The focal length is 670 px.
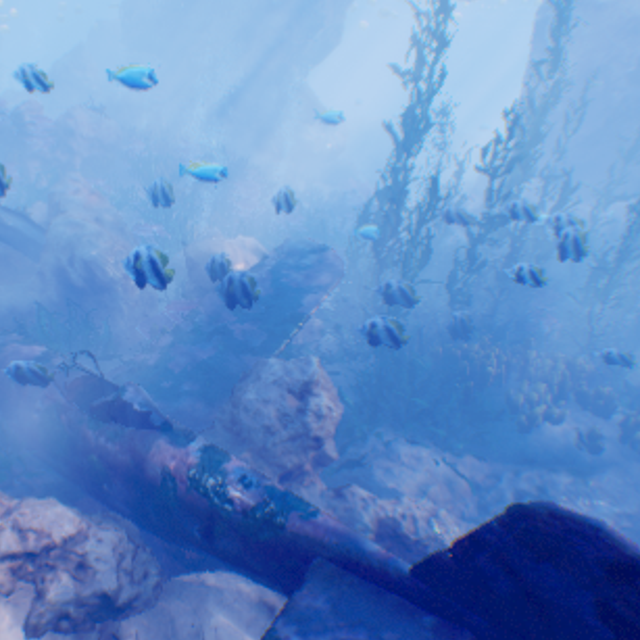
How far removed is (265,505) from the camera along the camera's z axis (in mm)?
6657

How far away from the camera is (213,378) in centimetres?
1112

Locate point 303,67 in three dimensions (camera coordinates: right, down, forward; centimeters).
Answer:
(-122, -1350, 3631)

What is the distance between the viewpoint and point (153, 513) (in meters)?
7.57

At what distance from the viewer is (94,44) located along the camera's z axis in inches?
1586

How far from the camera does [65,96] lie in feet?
109

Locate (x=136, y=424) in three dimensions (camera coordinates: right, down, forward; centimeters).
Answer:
(-256, 144, 886)

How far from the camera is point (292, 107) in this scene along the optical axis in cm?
3432

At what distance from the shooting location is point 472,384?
47.2 feet

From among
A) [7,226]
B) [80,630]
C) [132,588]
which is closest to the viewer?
[80,630]

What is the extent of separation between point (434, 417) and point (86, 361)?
6803mm

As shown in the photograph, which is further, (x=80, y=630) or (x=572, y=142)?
(x=572, y=142)

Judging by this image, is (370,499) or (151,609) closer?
(151,609)

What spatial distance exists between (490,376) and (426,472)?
323 cm

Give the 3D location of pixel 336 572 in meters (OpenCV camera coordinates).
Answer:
(0.09, 2.25, 6.12)

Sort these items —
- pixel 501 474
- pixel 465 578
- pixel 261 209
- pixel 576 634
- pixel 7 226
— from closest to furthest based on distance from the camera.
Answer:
pixel 576 634 < pixel 465 578 < pixel 501 474 < pixel 7 226 < pixel 261 209

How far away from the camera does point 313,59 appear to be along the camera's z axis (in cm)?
3621

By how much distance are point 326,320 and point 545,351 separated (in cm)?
496

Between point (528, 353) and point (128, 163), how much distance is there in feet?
51.1

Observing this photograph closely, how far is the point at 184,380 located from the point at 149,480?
148 inches

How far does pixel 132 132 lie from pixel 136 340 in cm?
1404

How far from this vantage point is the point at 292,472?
924 centimetres
